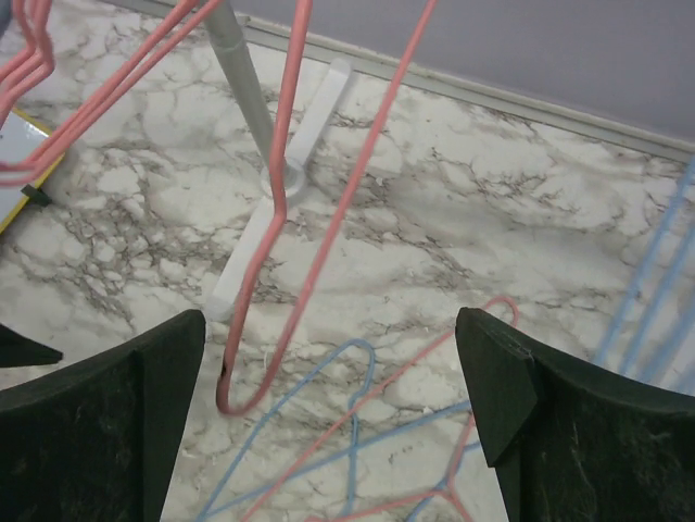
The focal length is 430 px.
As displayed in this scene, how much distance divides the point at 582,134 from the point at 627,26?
0.140 m

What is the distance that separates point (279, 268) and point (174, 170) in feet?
0.642

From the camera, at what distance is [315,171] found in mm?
552

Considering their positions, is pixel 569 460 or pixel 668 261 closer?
pixel 569 460

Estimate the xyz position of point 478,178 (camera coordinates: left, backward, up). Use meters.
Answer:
(-0.164, -0.544, 0.107)

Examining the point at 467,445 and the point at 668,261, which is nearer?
the point at 467,445

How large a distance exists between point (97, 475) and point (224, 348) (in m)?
0.436

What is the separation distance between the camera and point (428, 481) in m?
0.465

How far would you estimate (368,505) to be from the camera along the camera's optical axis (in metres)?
0.461

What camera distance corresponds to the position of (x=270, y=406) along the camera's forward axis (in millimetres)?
488

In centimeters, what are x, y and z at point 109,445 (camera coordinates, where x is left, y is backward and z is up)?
(5.0, -8.8, -3.8)

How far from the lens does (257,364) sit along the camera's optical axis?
19.64 inches

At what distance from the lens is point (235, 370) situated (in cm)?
49.8

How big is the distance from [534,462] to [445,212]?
464 mm

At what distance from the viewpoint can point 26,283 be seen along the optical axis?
1.735 ft

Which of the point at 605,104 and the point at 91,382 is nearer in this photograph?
the point at 91,382

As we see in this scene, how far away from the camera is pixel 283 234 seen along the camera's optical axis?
0.534m

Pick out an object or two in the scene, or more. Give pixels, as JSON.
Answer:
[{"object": "red hanger", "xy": [280, 208]}]
